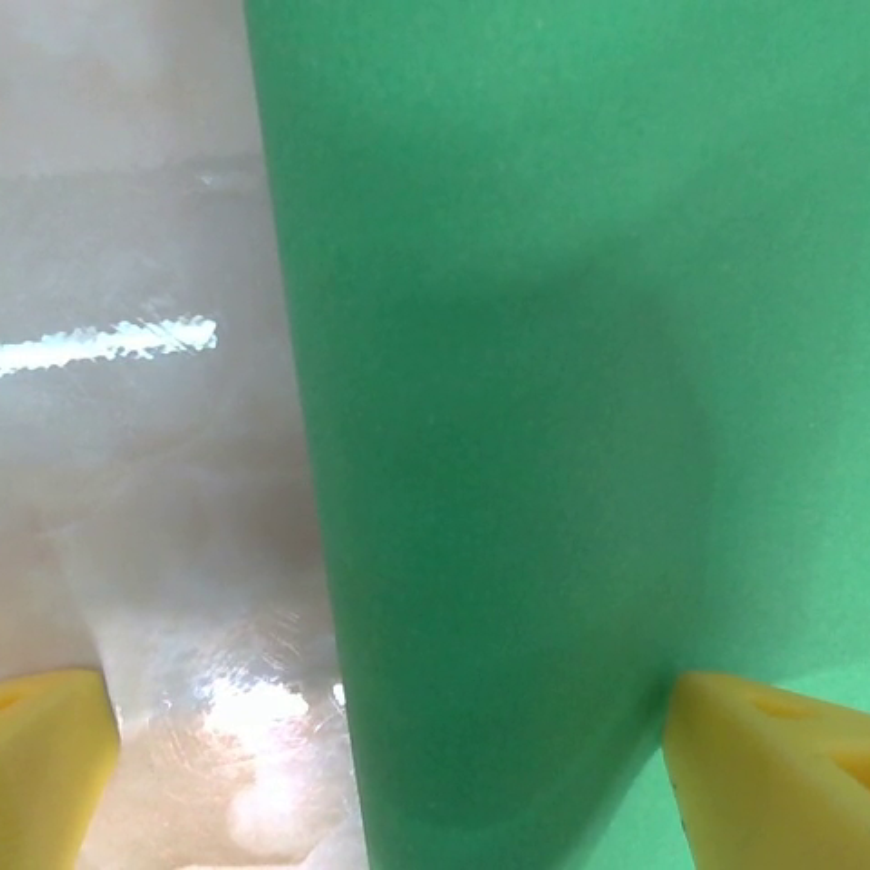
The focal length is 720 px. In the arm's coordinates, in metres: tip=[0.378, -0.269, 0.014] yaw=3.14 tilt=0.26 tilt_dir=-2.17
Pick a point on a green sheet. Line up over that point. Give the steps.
Green sheet: at (629, 261)
Going straight down, the gripper lands at: (387, 701)
Gap right in the image ≈ 0.025 m
Gap up in the image ≈ 0.056 m
Image right, in the arm's axes = (cos(yaw), sin(yaw)) = (cos(3.14), sin(3.14)) = (-1.000, 0.002)
Image up, in the arm's axes = (-sin(yaw), cos(yaw)) = (-0.002, -1.000)
Move = gap right × image right + gap up × image up = 0.025 × (-1.000, 0.002) + 0.056 × (-0.002, -1.000) = (-0.025, -0.056) m
Goal = tip + move = (0.378, -0.269) + (-0.025, -0.056) = (0.353, -0.325) m
Distance to move = √((-0.025)² + (-0.056)²) = 0.061 m
Lined up to begin with (within 0.02 m)? 0.061 ≥ 0.02, so no
